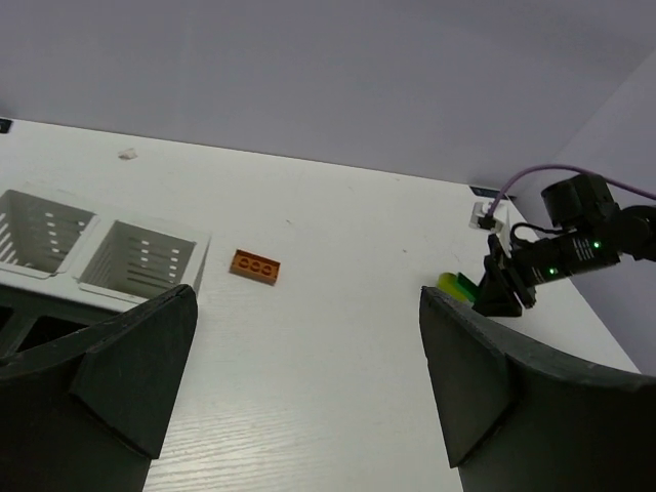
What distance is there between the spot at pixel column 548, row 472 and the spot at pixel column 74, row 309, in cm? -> 32.5 centimeters
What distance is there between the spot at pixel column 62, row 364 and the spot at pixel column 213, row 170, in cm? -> 61.3 centimeters
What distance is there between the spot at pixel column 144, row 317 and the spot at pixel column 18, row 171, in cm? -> 55.6 centimeters
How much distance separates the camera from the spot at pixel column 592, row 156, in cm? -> 85.2 centimeters
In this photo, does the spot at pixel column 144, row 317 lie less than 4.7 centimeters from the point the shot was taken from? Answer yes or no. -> No
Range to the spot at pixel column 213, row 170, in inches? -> 25.9 inches
